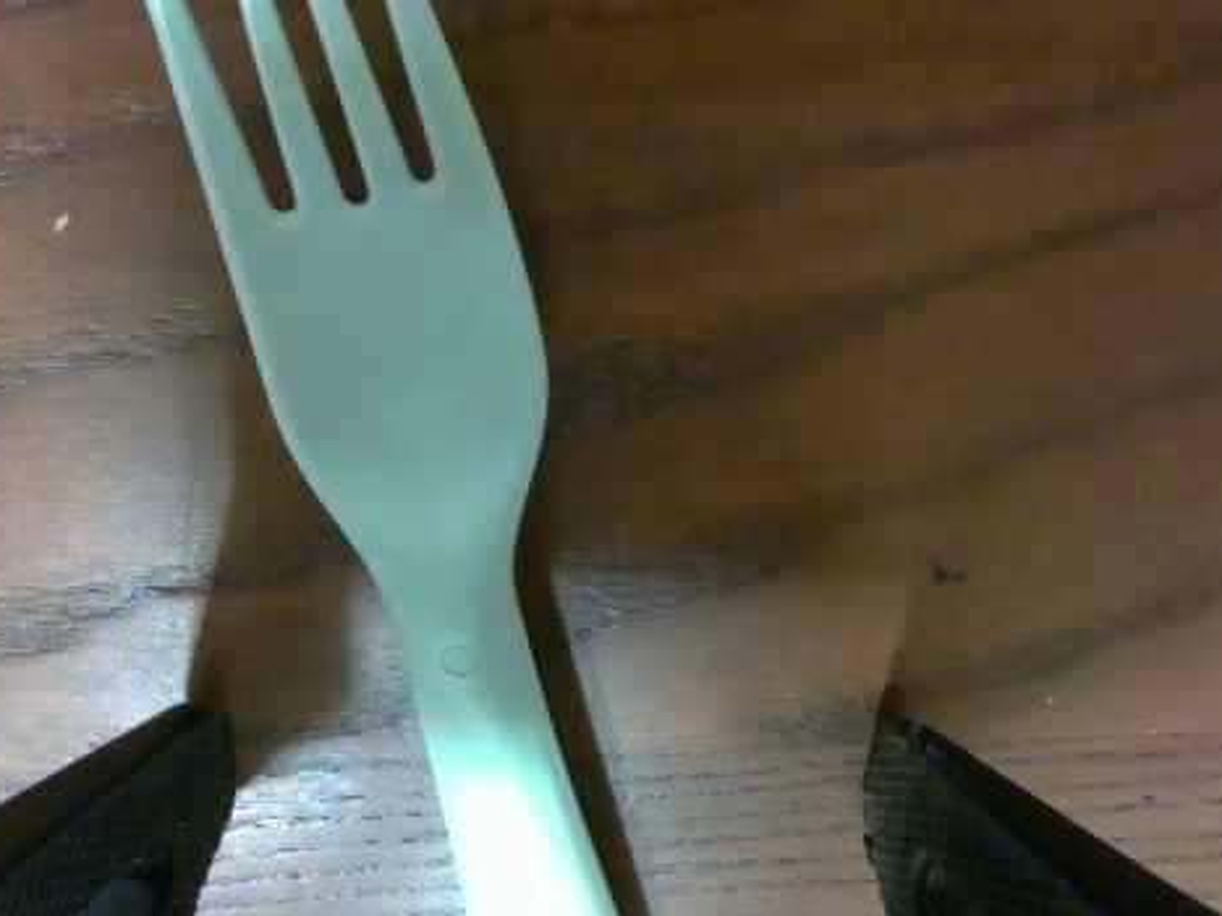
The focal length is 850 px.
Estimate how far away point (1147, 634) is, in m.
0.089
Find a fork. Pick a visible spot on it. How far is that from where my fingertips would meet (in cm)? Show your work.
Where the fingertips would meet: at (540, 779), depth ≈ 9.5 cm
Fork: at (383, 291), depth ≈ 7.7 cm
Ahead = object depth - fingertip depth = 7.7 - 9.5 = -1.8 cm
Right of the fingertips ≈ -1.4 cm
Down from the fingertips ≈ -5.1 cm
Distance = sqrt(ahead^2 + right^2 + down^2) = sqrt((-1.8)^2 + (-1.4)^2 + (-5.1)^2) = 5.6 cm
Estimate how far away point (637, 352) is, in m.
0.080
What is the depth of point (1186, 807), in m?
0.097
